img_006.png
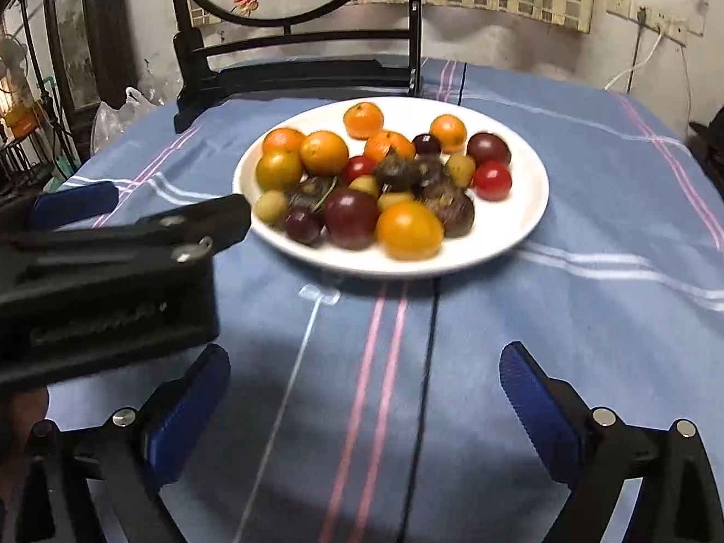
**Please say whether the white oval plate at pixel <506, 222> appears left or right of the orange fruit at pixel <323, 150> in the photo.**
right

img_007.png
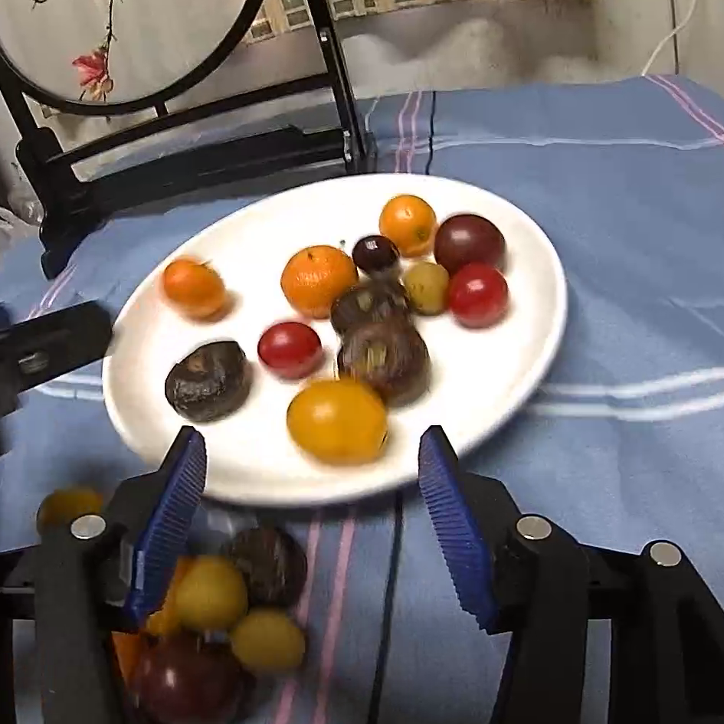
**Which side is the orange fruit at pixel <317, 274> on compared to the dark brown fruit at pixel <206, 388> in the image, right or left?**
right

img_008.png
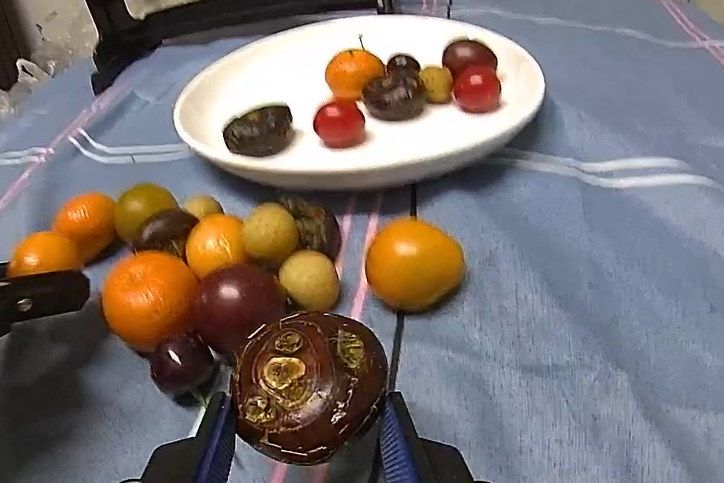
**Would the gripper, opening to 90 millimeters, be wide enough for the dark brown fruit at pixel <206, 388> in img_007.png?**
yes

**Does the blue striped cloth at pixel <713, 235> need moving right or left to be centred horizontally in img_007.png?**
left

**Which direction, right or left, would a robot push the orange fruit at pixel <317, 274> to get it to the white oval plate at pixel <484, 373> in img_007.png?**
right

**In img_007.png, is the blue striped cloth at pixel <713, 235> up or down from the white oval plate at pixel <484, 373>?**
up

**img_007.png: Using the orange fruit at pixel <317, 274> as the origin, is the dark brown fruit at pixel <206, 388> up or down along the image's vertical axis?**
down

